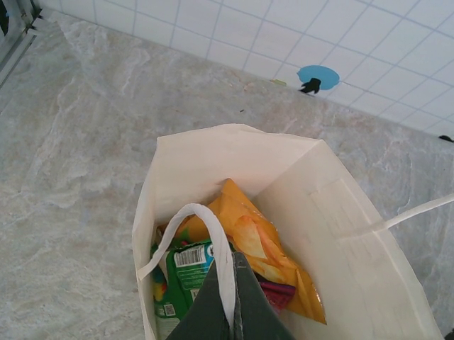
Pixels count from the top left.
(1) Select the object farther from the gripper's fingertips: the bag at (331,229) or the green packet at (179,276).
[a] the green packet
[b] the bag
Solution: [a]
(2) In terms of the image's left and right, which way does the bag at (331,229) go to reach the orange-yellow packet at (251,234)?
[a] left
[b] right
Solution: [a]
